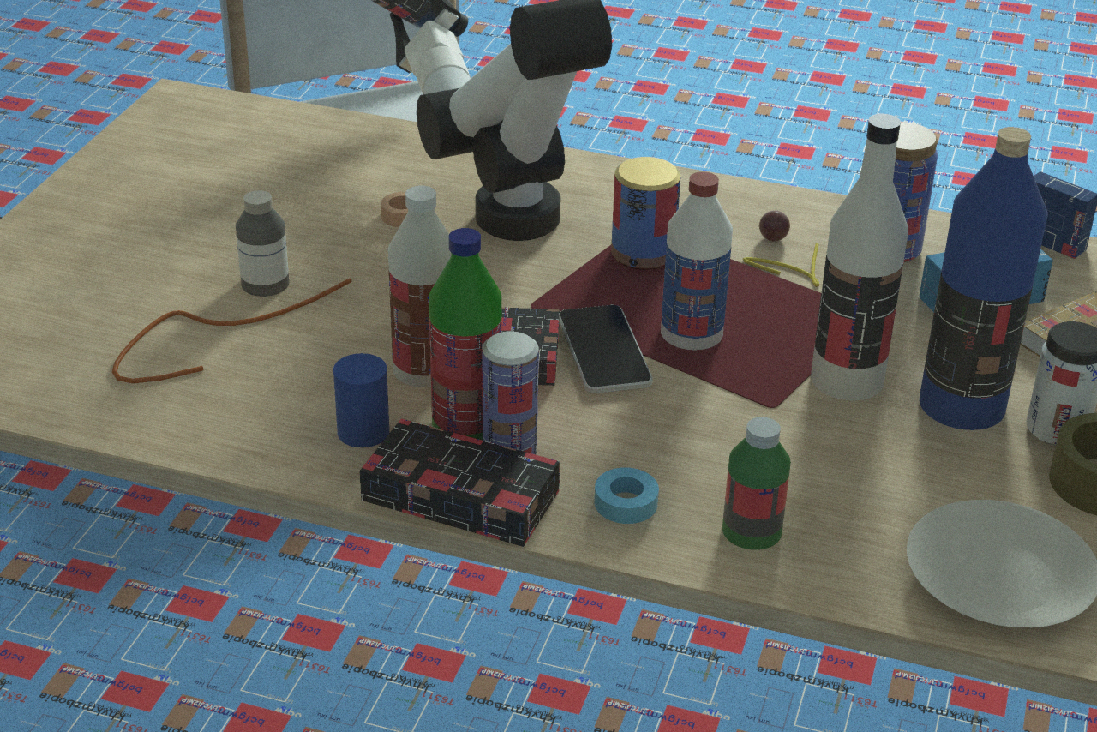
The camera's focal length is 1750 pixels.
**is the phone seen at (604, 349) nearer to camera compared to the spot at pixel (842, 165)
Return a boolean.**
true

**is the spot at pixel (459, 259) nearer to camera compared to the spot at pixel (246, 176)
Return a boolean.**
true

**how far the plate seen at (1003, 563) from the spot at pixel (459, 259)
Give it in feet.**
1.9

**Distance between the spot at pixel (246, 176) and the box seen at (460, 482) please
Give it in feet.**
2.3

